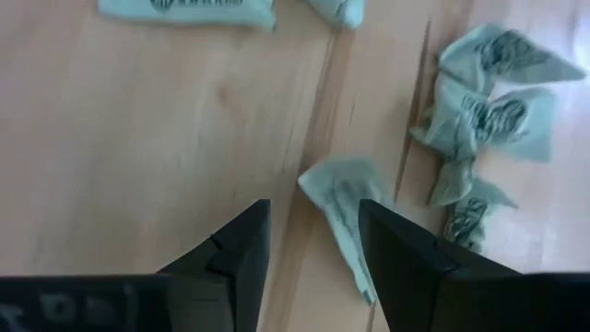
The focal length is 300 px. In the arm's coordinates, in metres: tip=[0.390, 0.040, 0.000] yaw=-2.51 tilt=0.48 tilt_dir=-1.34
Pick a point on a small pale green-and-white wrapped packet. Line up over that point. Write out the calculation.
Small pale green-and-white wrapped packet: pixel (343, 205)
Going straight down, the gripper lands at: (320, 214)
Gap right in the picture ≈ 0.010 m
Gap up in the picture ≈ 0.003 m
Picture right, in the arm's axes = (cos(yaw), sin(yaw)) = (cos(-2.51), sin(-2.51)) = (-0.807, -0.590)
Picture up, in the arm's axes = (-sin(yaw), cos(yaw)) = (0.590, -0.807)
Move = gap right × picture right + gap up × picture up = 0.010 × (-0.807, -0.590) + 0.003 × (0.590, -0.807) = (-0.006, -0.008) m
Goal = tip + move = (0.390, 0.040) + (-0.006, -0.008) = (0.384, 0.032) m
Distance to move = √((-0.006)² + (-0.008)²) = 0.010 m
Lined up before moving (within 0.02 m)? 0.010 < 0.02, so yes
